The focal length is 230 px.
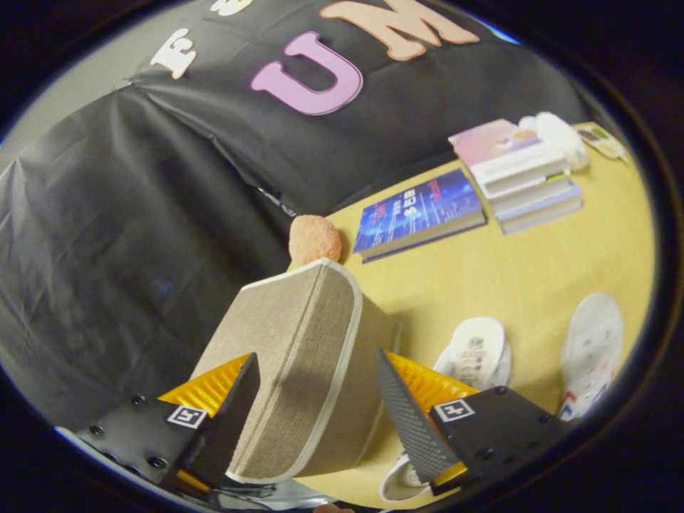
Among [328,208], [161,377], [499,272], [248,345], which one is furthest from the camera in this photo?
[328,208]

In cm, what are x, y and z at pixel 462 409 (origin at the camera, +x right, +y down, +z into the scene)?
(4.9, 6.6, 6.2)

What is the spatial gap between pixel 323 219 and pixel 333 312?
39.2cm

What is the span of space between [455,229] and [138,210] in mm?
813

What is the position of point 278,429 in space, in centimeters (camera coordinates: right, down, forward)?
(-4.8, 16.4, 13.6)

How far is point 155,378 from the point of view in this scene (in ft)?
1.327

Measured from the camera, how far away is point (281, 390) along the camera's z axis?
0.156m

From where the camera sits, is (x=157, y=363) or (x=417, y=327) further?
(x=157, y=363)

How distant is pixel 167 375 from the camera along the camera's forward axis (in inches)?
17.13

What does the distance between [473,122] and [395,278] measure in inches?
21.84

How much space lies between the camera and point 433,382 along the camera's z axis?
3.81 inches

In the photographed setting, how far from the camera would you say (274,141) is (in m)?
0.678

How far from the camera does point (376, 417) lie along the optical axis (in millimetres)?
231

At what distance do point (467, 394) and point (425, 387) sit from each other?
23mm

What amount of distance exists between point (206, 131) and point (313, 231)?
64.8cm

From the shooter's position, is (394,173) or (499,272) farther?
(394,173)

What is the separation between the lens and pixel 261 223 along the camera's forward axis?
0.804 metres

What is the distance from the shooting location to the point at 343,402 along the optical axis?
0.645 ft

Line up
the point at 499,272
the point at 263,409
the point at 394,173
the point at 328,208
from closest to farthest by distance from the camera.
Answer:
1. the point at 263,409
2. the point at 499,272
3. the point at 394,173
4. the point at 328,208

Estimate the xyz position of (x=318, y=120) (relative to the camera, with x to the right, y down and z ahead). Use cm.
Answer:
(-6.0, -47.6, 59.7)

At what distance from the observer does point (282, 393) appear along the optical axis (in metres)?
0.156

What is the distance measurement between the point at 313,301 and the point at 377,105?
62.8 cm

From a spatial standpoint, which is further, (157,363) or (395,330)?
(157,363)
